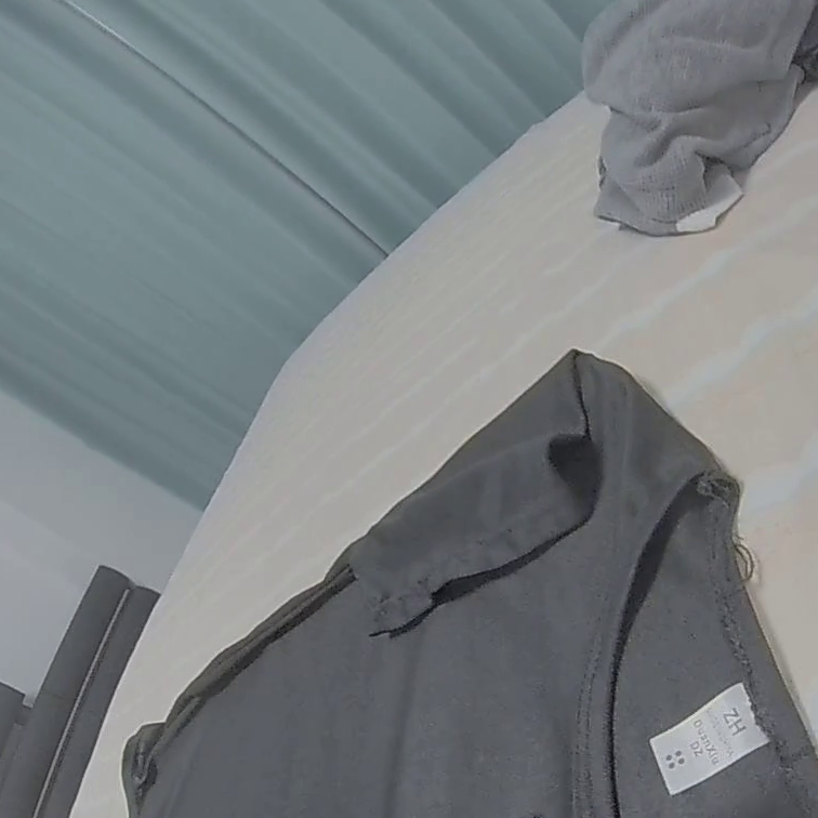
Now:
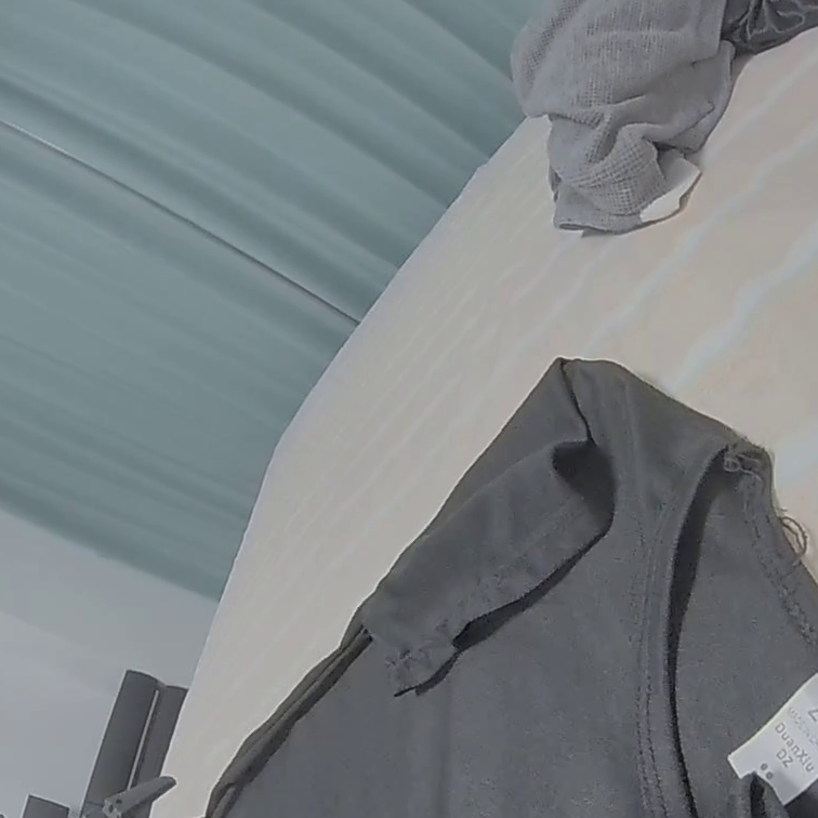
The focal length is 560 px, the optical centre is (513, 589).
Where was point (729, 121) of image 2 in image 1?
[781, 148]
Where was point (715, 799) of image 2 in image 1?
[632, 773]
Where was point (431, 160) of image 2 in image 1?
[487, 107]
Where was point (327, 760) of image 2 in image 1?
[296, 684]
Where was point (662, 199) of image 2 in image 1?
[701, 213]
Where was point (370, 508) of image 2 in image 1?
[371, 451]
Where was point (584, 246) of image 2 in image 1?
[618, 239]
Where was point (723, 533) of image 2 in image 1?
[685, 547]
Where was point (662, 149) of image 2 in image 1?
[711, 164]
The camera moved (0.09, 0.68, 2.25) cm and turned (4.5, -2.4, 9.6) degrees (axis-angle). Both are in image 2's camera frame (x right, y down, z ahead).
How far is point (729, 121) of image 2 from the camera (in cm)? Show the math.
Same point in image 1: (781, 148)
Lens distortion: too large to triangulate
Estimated depth ~ 27.1 cm
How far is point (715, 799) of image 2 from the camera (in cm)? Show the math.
Same point in image 1: (632, 773)
Lens distortion: too large to triangulate
Estimated depth ~ 13.2 cm
